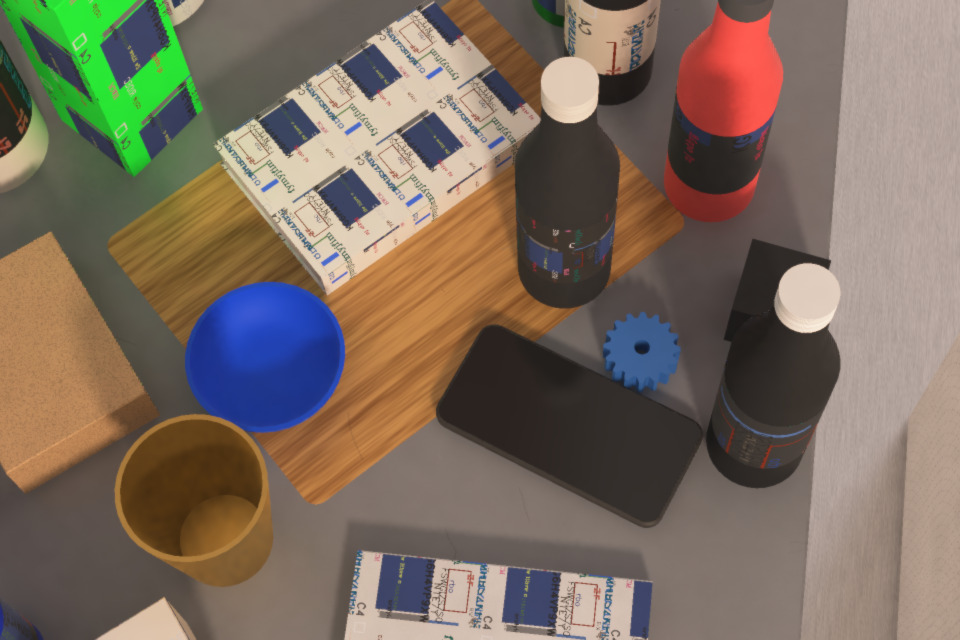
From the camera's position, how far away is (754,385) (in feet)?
2.98

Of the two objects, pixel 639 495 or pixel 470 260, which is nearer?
pixel 639 495

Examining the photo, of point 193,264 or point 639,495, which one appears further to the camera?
point 193,264

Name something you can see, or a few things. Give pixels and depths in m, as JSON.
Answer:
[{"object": "gear", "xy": [644, 340], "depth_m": 1.061}, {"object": "phone", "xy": [570, 425], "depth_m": 1.049}]

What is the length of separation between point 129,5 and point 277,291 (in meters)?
0.20

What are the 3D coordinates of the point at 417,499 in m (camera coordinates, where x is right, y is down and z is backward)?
(-0.038, 0.109, -1.043)

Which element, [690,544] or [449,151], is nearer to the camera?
[690,544]

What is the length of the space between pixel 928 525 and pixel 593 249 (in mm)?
939

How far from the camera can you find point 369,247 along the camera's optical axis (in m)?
1.08

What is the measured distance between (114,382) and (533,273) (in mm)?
263

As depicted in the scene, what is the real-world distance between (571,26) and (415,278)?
18.8 cm

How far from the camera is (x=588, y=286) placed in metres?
1.06

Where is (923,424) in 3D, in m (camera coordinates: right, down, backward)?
(0.498, 0.117, -1.922)

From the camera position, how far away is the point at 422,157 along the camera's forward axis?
1.10m

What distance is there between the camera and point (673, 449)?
1041mm

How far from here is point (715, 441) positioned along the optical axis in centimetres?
101.7

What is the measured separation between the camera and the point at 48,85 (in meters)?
1.10

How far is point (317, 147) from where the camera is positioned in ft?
3.63
